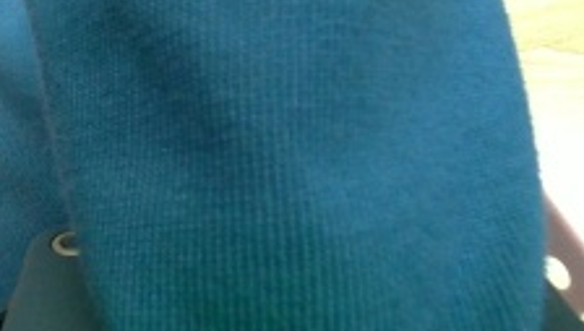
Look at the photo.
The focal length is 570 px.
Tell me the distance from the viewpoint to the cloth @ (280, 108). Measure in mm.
59 millimeters.

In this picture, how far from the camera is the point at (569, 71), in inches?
11.6 inches.

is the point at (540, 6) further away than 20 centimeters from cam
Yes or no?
Yes.

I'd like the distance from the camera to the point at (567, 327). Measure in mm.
76 millimeters.

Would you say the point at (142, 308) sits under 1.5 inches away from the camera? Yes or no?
No.

